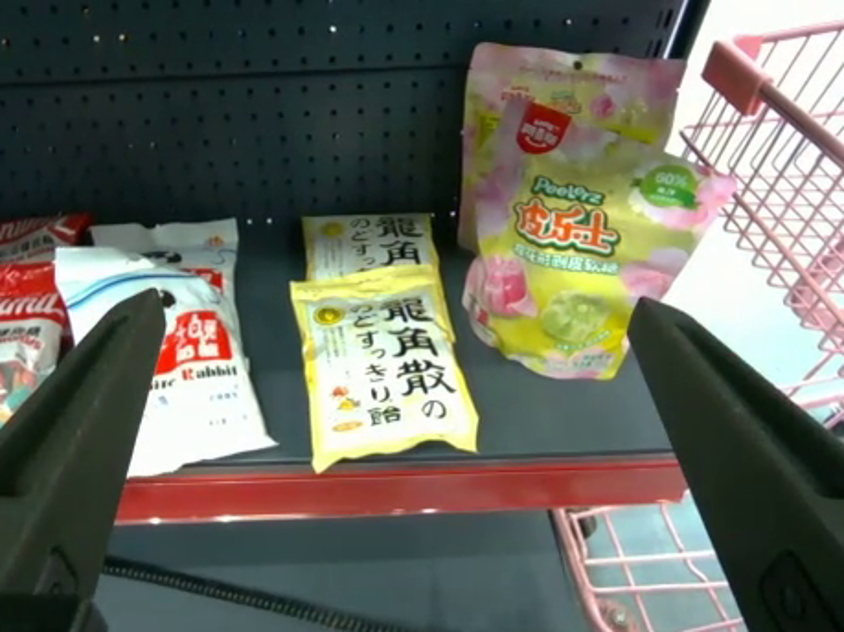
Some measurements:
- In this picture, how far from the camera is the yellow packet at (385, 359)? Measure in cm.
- Roughly 46.7 centimeters
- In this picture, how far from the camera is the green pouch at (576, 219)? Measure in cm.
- Roughly 41.3 centimeters
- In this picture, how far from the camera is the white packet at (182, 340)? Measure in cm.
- Roughly 43.9 centimeters
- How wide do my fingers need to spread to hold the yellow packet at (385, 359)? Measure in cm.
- Roughly 11.4 centimeters
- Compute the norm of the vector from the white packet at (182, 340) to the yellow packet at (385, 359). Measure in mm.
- Roughly 151 millimeters
